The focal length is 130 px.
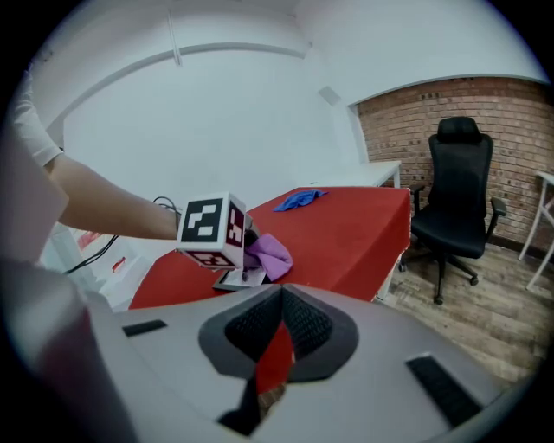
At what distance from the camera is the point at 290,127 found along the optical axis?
0.959 metres

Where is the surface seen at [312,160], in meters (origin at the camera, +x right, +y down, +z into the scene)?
(0.306, -0.542, 1.113)

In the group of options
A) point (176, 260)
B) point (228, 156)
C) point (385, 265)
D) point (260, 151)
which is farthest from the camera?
point (260, 151)

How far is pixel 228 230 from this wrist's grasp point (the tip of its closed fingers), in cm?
7.0

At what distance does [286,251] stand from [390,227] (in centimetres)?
31.0

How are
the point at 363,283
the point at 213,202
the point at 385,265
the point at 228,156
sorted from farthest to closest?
the point at 228,156 → the point at 385,265 → the point at 363,283 → the point at 213,202

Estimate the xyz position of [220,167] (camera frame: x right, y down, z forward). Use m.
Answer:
(-0.384, -0.346, 0.787)

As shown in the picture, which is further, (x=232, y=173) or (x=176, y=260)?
(x=232, y=173)

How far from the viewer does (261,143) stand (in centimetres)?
88.1

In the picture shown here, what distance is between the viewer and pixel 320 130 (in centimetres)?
110.6

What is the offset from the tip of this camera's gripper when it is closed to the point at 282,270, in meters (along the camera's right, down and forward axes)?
(0.016, 0.054, 0.159)

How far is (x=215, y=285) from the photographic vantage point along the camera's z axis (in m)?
0.290

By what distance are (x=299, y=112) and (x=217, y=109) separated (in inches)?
27.20

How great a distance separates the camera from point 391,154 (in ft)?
3.404

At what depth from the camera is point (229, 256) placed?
0.445 feet

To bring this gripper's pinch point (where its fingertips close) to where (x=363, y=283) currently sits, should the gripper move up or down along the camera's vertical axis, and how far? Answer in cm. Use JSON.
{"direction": "down", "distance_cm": 10.8}

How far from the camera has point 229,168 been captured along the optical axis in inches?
32.13

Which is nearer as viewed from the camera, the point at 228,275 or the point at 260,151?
the point at 228,275

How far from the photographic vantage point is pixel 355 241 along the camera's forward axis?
0.297m

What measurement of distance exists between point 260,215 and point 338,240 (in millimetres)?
489

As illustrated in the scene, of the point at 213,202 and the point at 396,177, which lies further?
the point at 396,177

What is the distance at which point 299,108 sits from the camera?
0.961 m

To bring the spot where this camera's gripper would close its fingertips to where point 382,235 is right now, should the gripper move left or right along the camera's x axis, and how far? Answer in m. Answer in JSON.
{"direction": "right", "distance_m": 0.272}

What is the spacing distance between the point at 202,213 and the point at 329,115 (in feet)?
5.309

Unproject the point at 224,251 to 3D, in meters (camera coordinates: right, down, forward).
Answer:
(-0.055, 0.032, 0.126)

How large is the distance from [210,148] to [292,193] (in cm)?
64.9

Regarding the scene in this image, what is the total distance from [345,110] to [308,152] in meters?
0.702
